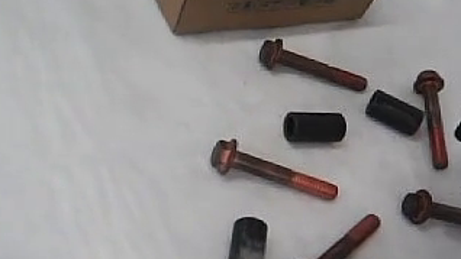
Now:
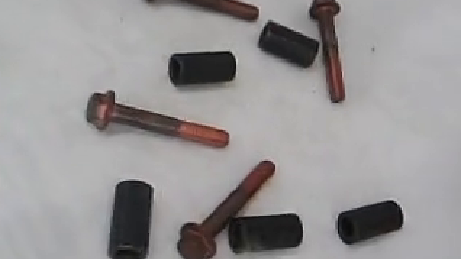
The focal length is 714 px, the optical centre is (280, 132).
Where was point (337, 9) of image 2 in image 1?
[440, 84]
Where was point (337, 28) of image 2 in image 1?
[440, 102]
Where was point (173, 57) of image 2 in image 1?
[288, 115]
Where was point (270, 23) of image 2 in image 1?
[378, 92]
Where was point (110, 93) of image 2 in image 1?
[234, 141]
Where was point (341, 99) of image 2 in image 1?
[444, 166]
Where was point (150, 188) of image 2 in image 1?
[265, 226]
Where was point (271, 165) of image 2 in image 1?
[376, 219]
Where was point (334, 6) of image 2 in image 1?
[438, 81]
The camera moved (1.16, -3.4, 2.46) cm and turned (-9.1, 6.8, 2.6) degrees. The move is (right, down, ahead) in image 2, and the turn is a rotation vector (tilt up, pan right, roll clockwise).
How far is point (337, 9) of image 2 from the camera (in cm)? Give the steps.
In image 1: (440, 84)
Lens distortion: small
Corrected for the turn = (440, 84) rotated by (9.1, -6.8, -2.6) degrees = (351, -36)
Shift in y = -36 - 9 = -45 px
Pixels from centre = -36 - 132 = -168 px
Depth = (focal length * move down - pixels from centre * move ahead) / shift = (714 * (-3.4) - (-168) * 2.46) / (-45) = (-2427.6 - (-413.28)) / (-45) = -2014.32 / (-45) = 44.8 cm
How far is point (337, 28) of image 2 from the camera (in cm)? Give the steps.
In image 1: (440, 102)
Lens distortion: small
Corrected for the turn = (440, 102) rotated by (9.1, -6.8, -2.6) degrees = (351, -17)
Shift in y = -17 - 28 = -45 px
Pixels from centre = -17 - 132 = -149 px
Depth = (focal length * move down - pixels from centre * move ahead) / shift = (714 * (-3.4) - (-149) * 2.46) / (-45) = (-2427.6 - (-366.54)) / (-45) = -2061.06 / (-45) = 45.8 cm
